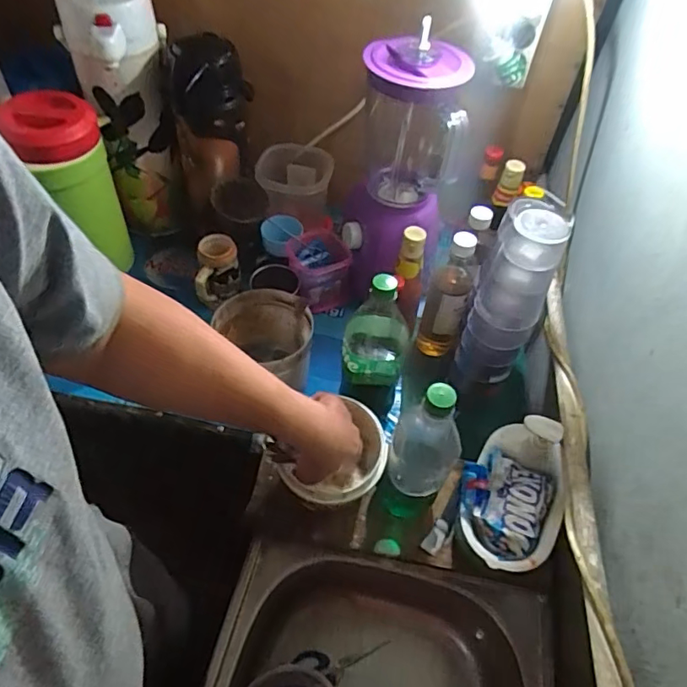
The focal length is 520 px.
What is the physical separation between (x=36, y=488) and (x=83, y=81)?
32.53 inches

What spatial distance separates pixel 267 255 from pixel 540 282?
51.3 centimetres

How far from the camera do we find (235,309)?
826mm

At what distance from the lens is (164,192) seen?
98.7 cm

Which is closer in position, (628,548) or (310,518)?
(628,548)

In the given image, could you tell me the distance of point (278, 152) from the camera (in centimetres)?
103.3

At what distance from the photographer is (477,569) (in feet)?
2.250

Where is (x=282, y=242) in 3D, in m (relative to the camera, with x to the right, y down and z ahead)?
(-0.111, -0.182, 0.935)

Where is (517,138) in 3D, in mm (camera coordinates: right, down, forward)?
(327, -384, 970)

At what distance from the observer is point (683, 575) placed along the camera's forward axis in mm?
447

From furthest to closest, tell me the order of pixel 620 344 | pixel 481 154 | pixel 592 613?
1. pixel 481 154
2. pixel 620 344
3. pixel 592 613

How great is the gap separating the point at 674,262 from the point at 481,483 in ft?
1.059

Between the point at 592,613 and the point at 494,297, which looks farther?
the point at 494,297

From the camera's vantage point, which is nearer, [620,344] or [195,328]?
[195,328]

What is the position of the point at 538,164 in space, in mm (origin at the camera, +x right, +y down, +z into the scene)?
(382, -351, 1012)

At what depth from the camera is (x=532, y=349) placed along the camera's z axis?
0.897 m

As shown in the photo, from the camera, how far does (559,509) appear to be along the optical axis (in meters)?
0.623

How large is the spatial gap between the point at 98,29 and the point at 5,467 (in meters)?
0.770

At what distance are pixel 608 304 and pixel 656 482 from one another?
0.264 meters

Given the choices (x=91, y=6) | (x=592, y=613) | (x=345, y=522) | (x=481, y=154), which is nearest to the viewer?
(x=592, y=613)

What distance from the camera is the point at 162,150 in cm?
93.7

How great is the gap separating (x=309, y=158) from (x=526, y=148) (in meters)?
0.420

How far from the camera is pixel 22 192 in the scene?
25.7 centimetres
